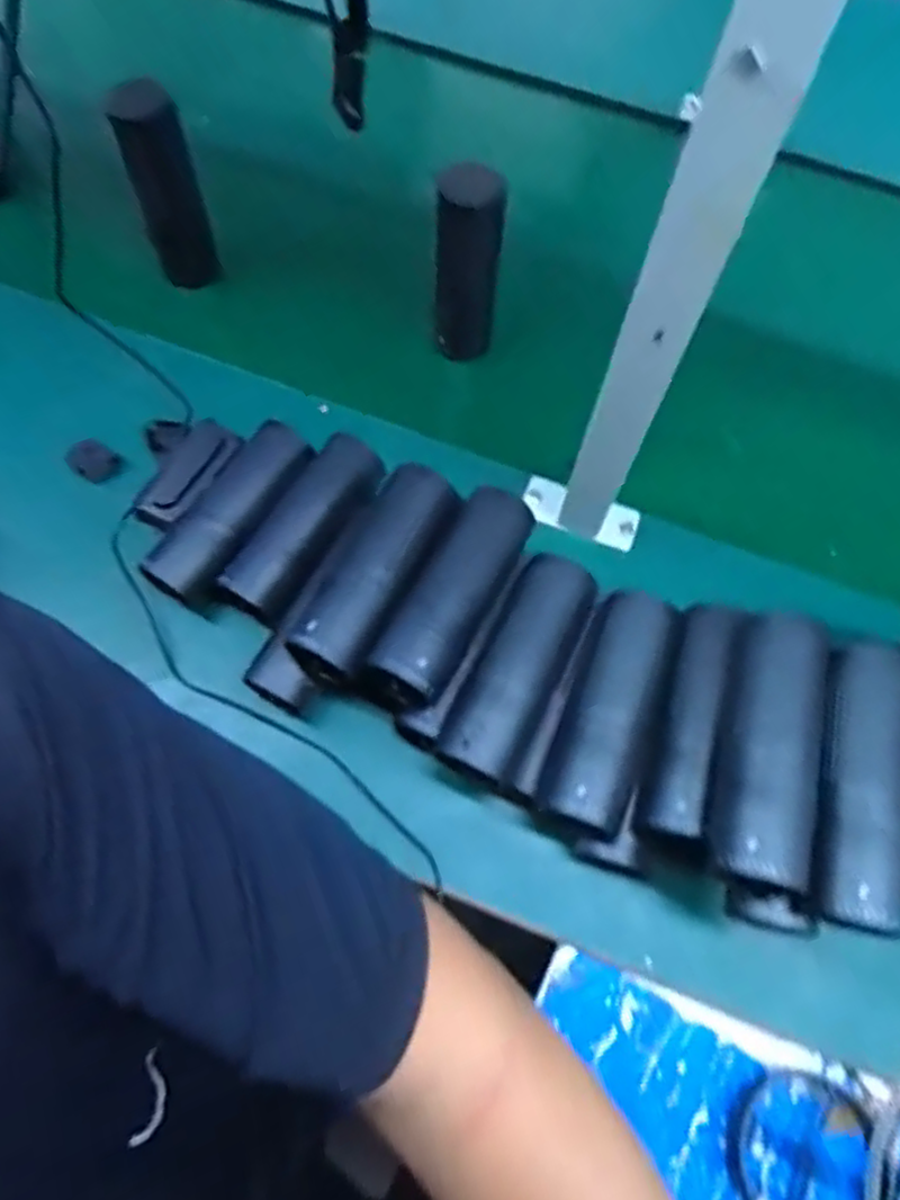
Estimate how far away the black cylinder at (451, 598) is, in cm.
53.9
